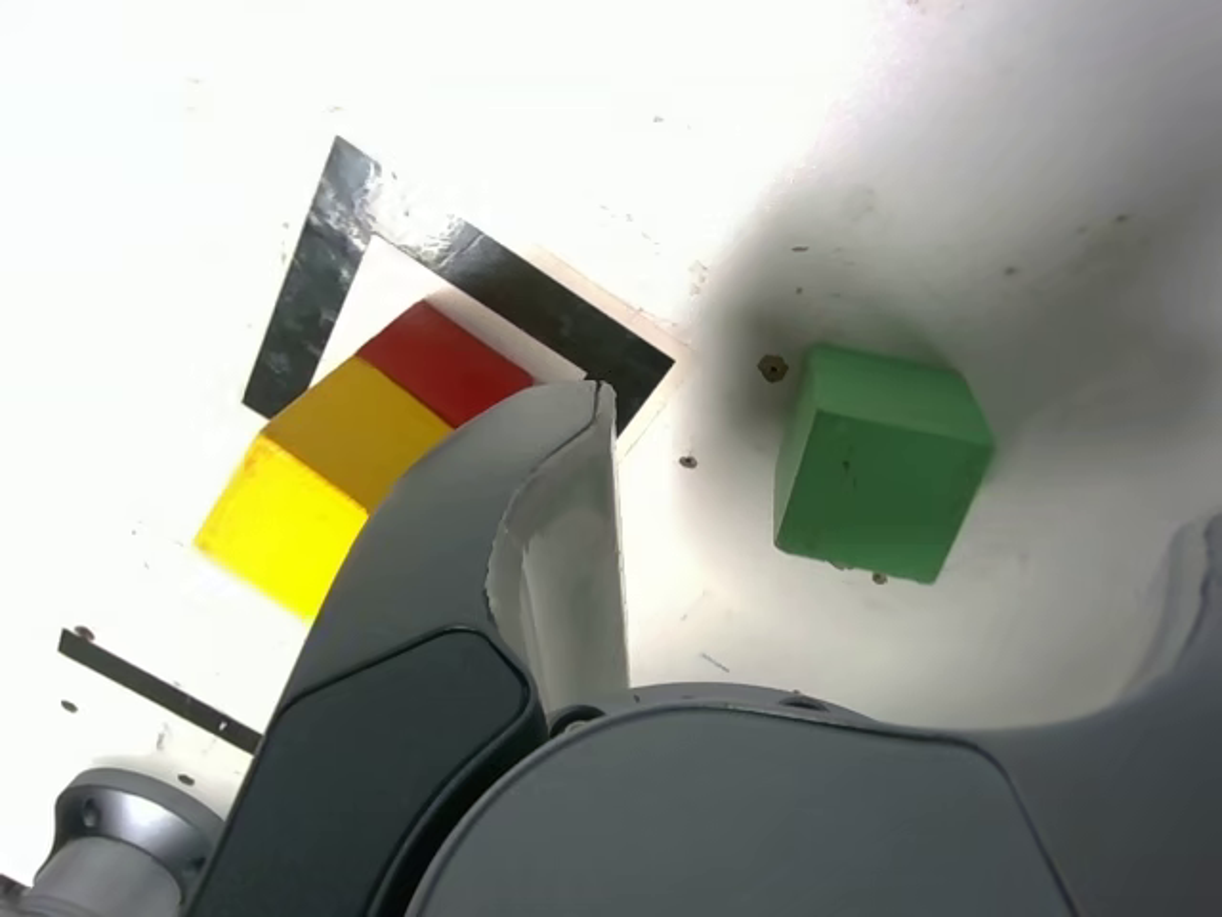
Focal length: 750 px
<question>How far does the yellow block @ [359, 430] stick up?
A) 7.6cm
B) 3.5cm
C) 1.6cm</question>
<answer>A</answer>
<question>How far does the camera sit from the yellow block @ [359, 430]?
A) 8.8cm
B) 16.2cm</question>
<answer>B</answer>
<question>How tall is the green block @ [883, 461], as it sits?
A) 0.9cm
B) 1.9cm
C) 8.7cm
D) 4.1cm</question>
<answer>D</answer>
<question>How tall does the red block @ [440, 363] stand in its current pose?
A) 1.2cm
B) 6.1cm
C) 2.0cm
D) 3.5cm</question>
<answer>D</answer>
